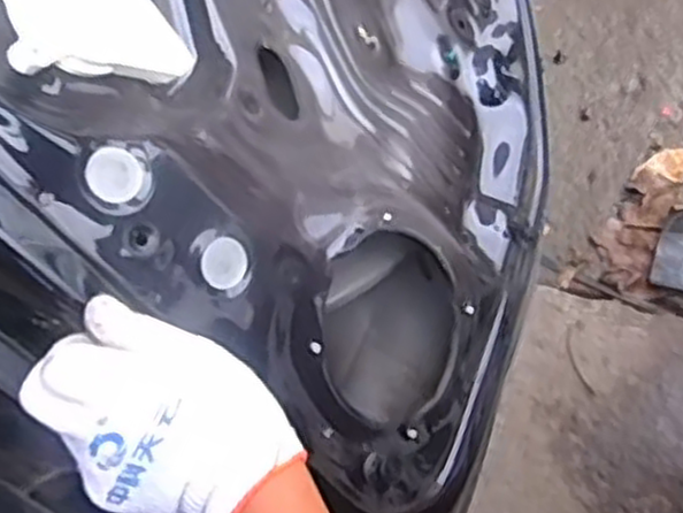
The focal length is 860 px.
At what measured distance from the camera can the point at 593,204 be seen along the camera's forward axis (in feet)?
3.163

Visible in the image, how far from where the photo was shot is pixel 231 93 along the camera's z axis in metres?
0.575

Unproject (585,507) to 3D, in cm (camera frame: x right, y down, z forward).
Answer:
(21.8, 22.5, 74.8)

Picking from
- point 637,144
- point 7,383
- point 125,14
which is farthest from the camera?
point 637,144

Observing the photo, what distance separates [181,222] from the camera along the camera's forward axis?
0.508m

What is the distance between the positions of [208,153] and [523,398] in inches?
17.29

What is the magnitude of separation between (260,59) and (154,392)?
27.9cm

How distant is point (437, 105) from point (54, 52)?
14.56 inches

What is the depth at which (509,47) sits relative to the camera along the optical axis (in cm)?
84.7

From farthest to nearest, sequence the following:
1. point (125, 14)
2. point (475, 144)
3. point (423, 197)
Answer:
point (475, 144) → point (423, 197) → point (125, 14)

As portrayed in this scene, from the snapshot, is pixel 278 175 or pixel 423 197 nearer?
pixel 278 175

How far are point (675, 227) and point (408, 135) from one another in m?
0.348

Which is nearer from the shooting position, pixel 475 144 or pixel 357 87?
pixel 357 87

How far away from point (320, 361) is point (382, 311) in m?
0.182

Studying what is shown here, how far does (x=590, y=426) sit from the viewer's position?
0.794 meters

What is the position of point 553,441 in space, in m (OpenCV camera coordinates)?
(0.200, 0.174, 0.791)

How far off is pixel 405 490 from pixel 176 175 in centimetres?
26.8

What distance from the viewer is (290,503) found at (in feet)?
1.437

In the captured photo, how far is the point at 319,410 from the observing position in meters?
0.567

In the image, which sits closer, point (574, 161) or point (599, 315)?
point (599, 315)

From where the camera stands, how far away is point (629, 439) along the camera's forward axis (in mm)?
781

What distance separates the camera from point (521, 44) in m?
0.855

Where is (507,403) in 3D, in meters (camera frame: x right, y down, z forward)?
(0.163, 0.144, 0.827)
